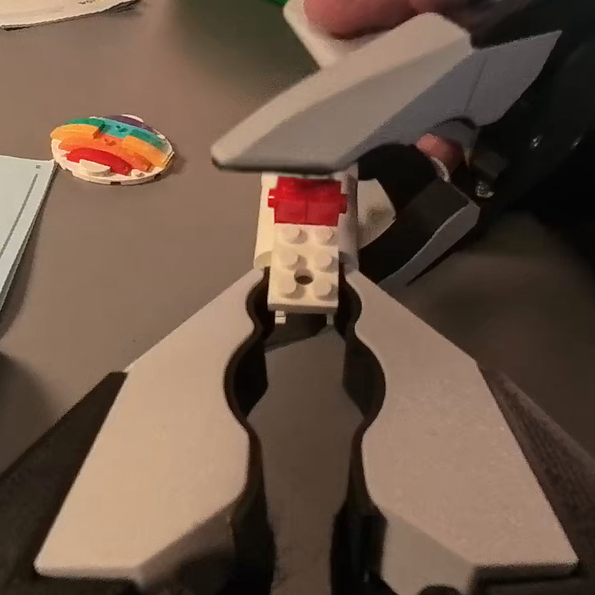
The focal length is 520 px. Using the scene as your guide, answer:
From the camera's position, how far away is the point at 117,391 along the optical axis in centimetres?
9.0

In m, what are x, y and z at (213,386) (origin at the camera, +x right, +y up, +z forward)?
(-0.015, -0.016, 0.091)

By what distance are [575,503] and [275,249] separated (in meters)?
0.08

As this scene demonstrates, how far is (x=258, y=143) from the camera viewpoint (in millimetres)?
111

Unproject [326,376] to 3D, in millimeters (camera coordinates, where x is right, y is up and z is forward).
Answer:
(13, -35, 222)

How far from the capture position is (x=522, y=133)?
17.6 centimetres

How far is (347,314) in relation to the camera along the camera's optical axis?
0.13 m

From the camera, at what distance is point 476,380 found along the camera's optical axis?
0.09 metres

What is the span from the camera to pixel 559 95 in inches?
6.52

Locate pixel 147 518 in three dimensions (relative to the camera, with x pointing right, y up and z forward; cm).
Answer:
(-2.0, -3.0, 6.8)

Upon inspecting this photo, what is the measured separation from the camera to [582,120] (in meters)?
0.19

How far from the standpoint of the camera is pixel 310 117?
11.3 centimetres

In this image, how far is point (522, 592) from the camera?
0.06 m
